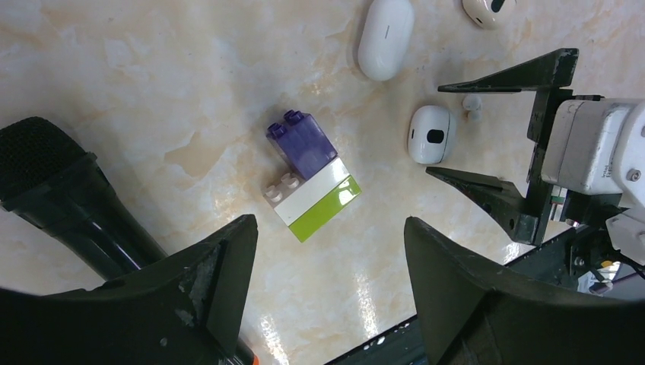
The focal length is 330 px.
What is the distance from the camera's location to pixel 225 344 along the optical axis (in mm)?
107

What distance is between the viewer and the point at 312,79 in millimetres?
260

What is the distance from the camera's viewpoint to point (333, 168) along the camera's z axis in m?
0.251

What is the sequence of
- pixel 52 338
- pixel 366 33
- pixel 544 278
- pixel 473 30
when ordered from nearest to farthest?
pixel 52 338 < pixel 366 33 < pixel 473 30 < pixel 544 278

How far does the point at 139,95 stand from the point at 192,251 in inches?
6.41

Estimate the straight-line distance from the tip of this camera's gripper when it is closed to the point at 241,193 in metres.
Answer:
0.130

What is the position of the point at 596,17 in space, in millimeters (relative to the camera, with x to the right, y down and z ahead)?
(314, -192, 380)

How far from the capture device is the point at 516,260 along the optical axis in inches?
17.05

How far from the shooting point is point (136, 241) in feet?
0.691

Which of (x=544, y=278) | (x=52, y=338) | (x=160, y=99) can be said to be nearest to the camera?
(x=52, y=338)

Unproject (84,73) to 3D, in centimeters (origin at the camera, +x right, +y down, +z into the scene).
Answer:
(-15.0, -6.8, 20.1)

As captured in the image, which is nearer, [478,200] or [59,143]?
[59,143]

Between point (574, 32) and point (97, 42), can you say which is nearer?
point (97, 42)

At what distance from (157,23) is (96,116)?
72 mm

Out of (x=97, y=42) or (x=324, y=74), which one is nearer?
(x=97, y=42)

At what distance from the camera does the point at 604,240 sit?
1.595 ft

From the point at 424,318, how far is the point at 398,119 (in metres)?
0.219

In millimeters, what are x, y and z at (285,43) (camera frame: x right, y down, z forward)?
(-32, -104, 246)

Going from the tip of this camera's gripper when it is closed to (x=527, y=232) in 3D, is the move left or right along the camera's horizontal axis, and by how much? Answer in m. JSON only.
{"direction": "right", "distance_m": 0.133}

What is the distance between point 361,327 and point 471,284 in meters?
0.300

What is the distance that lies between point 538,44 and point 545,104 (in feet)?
0.542

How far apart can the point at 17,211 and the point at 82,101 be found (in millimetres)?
74

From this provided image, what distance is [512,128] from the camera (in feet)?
1.205

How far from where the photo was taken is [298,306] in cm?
30.8

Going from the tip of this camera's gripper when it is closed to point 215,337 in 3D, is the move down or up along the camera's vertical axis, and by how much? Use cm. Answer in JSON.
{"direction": "down", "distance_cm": 2.7}

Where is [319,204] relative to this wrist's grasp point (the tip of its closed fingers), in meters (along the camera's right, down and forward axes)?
(-0.007, -0.003, 0.105)

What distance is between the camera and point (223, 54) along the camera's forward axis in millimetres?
230
